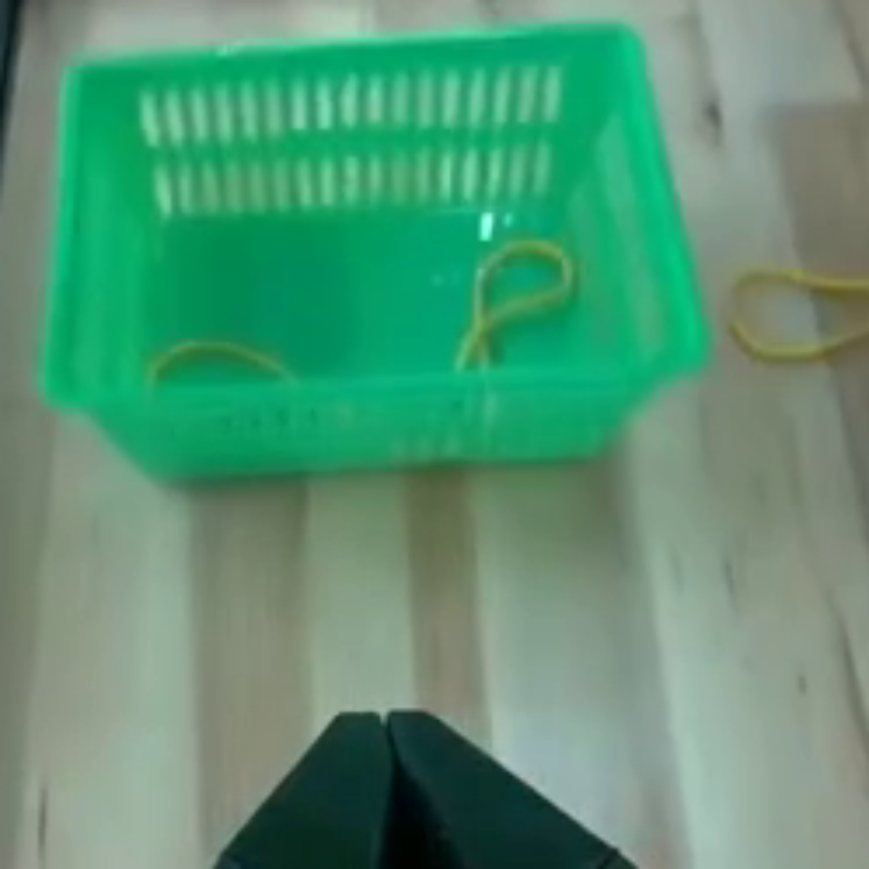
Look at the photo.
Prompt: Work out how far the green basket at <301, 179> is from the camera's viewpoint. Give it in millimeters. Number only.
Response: 327

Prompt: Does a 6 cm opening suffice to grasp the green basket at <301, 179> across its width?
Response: No.

